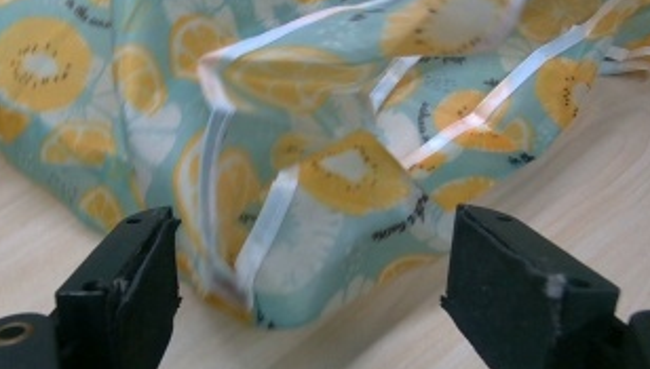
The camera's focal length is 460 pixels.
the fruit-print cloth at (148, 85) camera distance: 7.1 inches
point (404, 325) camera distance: 7.0 inches
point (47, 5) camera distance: 8.5 inches
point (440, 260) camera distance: 7.8 inches
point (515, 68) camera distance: 9.5 inches
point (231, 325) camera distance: 6.9 inches
